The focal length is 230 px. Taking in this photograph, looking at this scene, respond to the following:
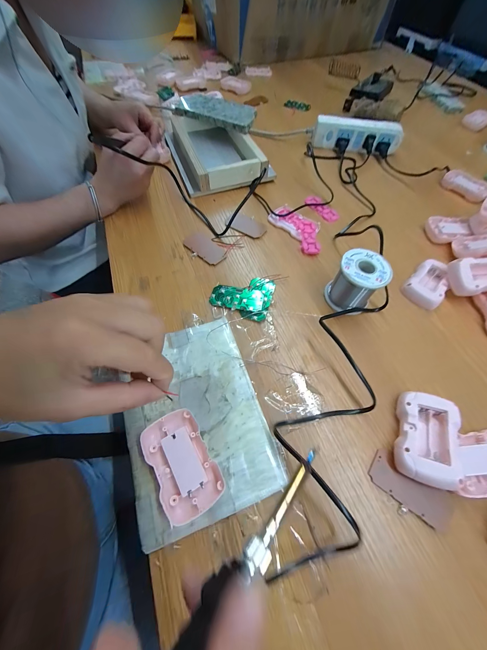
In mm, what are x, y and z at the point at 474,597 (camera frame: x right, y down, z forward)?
(196, 230, 199)

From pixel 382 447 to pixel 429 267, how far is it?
28.1 centimetres

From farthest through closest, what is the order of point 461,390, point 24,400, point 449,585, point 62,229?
point 62,229 > point 461,390 > point 449,585 > point 24,400

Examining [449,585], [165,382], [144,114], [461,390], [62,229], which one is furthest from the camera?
[144,114]

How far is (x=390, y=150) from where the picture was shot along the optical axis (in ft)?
1.77

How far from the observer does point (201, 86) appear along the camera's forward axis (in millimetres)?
729

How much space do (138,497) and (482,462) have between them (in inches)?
13.34

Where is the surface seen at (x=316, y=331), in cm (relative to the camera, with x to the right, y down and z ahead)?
(9.8, 0.9, 31.6)

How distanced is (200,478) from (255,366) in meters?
0.13

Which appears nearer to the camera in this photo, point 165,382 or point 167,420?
point 165,382

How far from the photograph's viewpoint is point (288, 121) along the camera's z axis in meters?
0.72

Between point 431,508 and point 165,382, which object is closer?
point 165,382

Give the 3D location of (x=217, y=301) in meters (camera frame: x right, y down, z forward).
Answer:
(-0.036, -0.033, 0.331)

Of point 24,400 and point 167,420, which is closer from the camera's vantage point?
point 24,400

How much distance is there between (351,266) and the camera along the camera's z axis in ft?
0.96

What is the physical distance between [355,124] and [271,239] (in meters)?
0.38

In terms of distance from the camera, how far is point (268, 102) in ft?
2.33

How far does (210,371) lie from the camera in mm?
279

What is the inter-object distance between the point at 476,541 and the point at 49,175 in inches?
28.62

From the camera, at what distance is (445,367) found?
29.9 cm

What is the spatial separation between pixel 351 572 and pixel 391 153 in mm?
742

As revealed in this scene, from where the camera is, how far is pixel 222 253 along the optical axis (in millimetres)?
381

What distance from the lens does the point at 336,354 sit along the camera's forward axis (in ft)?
0.99
